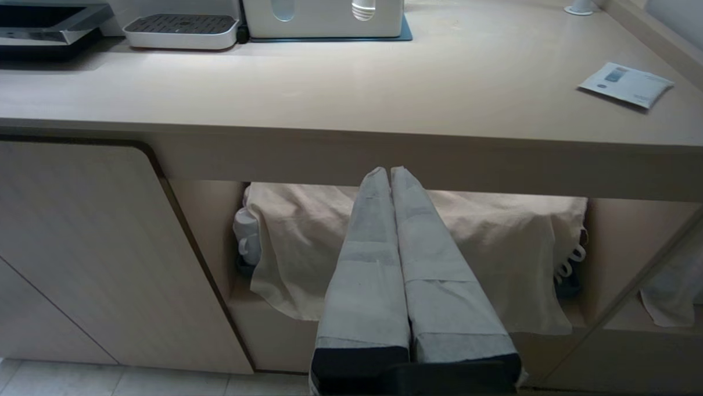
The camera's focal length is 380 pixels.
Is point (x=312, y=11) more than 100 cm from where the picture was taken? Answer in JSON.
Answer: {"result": false}
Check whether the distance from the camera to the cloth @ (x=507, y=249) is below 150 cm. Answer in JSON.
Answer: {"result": true}
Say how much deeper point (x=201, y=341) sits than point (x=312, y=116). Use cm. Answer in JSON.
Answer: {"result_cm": 45.3}
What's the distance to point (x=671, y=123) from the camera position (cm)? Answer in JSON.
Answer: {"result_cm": 50.1}
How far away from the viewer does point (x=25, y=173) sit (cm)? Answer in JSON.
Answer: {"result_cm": 58.8}
